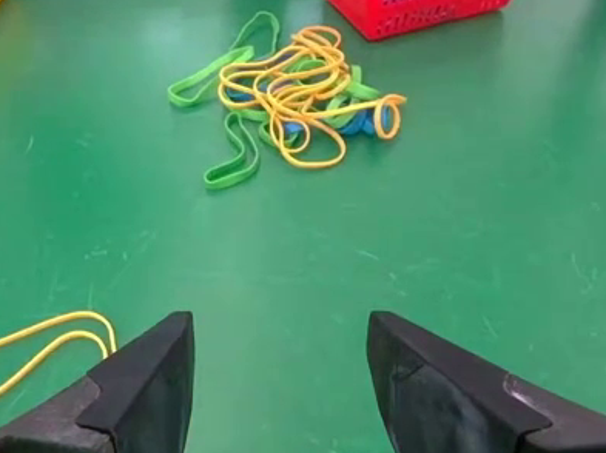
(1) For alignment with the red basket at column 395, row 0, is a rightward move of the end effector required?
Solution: yes
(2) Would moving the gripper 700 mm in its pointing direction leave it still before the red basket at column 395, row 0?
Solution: no
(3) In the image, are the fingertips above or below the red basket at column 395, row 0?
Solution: below
